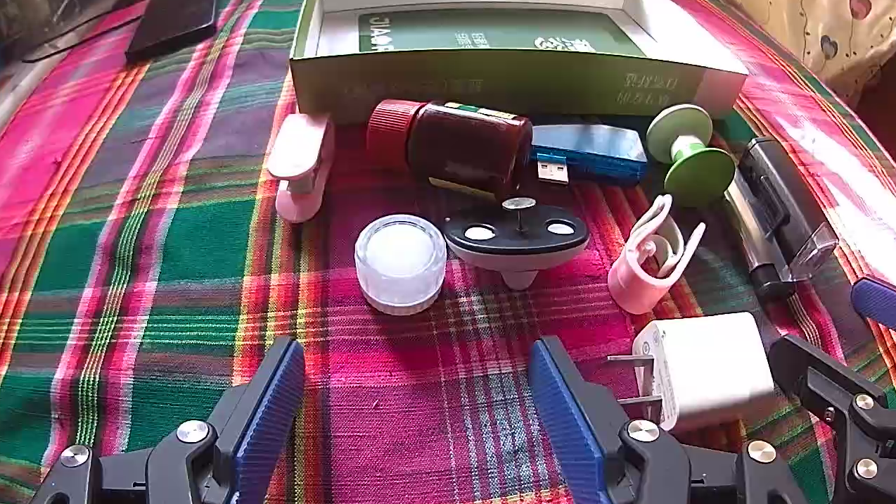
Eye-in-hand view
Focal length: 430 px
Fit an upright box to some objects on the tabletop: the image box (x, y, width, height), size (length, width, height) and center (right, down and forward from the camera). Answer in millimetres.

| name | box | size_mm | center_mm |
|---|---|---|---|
| black and white fidget spinner | [442, 197, 147, 93] | [42, 29, 22] | [21, -2, 136] |
| clear round plastic container | [354, 214, 93, 101] | [26, 26, 17] | [-14, 6, 132] |
| pink plastic holder | [608, 194, 97, 120] | [43, 22, 17] | [71, 3, 138] |
| pink stapler | [267, 113, 68, 110] | [39, 20, 24] | [-53, -30, 152] |

